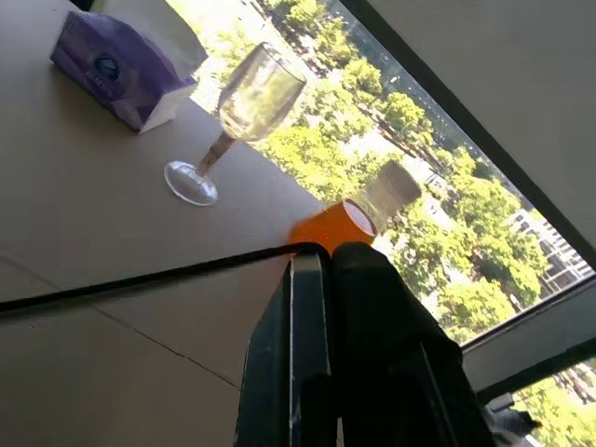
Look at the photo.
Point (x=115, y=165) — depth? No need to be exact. around 36cm
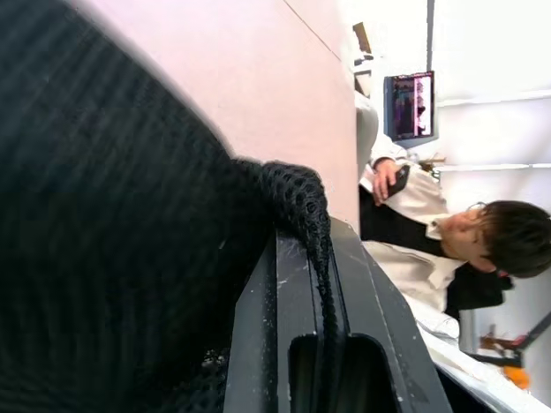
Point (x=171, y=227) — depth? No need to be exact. around 7cm
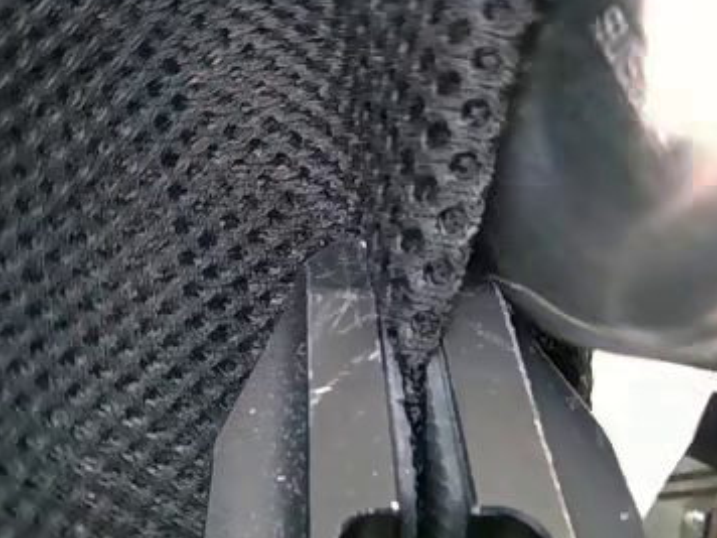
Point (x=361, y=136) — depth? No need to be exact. around 8cm
